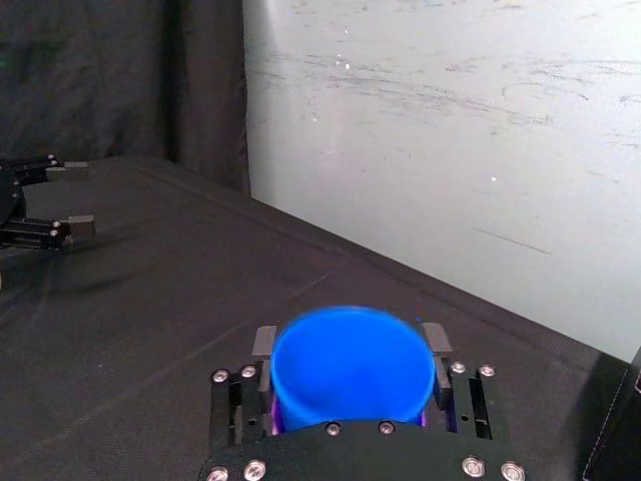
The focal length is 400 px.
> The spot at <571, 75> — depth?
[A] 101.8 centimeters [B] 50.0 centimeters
B
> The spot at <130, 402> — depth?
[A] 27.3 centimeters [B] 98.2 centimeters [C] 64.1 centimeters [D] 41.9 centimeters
A
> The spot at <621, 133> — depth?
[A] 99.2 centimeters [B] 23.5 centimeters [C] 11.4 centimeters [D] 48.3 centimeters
D
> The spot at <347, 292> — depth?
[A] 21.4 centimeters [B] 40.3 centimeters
B
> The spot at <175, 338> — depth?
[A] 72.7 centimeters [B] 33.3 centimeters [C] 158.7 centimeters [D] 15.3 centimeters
B
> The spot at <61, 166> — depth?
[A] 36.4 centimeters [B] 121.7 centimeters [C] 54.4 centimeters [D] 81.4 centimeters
A
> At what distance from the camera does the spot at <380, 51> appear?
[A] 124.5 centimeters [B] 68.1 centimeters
B
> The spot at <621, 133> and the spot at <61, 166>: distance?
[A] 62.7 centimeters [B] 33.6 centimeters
A
